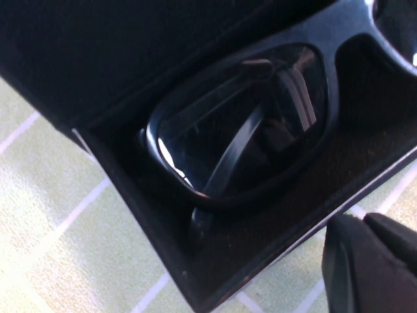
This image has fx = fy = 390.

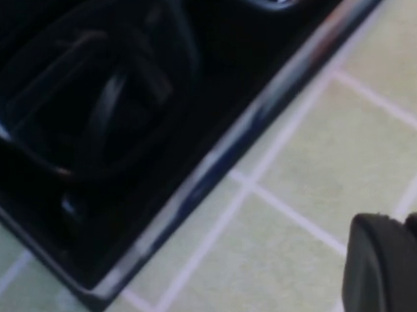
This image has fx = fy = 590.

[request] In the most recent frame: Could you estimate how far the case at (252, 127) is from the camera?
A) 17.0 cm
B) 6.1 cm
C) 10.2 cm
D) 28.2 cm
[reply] A
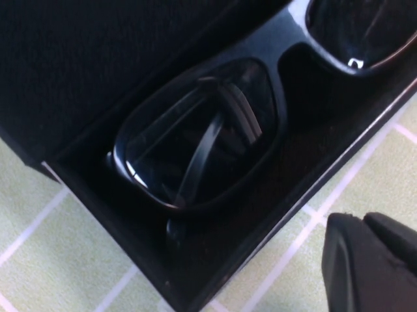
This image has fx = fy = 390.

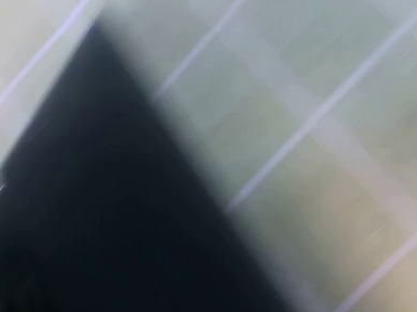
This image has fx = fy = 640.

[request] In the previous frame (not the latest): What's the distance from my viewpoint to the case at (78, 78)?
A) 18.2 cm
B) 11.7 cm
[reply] B
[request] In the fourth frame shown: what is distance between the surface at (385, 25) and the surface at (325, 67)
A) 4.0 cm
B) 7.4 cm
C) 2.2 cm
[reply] C
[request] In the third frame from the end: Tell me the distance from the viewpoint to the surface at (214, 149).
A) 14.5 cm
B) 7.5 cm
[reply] A
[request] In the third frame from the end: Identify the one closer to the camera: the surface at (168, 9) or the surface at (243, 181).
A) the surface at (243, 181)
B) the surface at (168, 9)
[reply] B
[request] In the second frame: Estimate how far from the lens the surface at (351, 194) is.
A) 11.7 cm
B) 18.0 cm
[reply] B
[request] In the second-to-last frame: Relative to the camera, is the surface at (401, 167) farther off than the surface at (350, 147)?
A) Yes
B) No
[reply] A
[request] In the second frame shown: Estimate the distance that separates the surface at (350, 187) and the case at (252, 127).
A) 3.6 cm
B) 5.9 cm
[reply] A
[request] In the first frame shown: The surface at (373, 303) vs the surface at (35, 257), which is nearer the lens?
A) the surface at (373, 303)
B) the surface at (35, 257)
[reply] A
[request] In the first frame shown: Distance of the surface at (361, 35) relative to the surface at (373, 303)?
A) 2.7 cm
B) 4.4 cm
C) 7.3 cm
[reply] C
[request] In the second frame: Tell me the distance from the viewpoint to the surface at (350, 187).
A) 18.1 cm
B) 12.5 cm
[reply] A
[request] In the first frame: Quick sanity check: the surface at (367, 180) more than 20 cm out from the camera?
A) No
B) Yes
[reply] A
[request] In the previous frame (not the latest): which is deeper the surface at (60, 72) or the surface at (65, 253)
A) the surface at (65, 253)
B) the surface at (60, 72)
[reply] A
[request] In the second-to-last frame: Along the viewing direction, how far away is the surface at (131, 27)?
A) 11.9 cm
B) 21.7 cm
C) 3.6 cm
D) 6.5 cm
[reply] A
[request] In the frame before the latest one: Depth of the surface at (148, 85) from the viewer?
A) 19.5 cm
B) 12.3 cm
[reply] B
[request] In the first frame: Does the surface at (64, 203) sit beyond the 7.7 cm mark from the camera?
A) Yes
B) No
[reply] A
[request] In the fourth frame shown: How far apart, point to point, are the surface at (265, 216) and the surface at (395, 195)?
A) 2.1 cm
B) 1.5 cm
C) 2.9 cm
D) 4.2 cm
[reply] D
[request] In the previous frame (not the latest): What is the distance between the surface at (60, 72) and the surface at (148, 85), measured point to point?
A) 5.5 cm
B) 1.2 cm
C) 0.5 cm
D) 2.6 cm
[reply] D
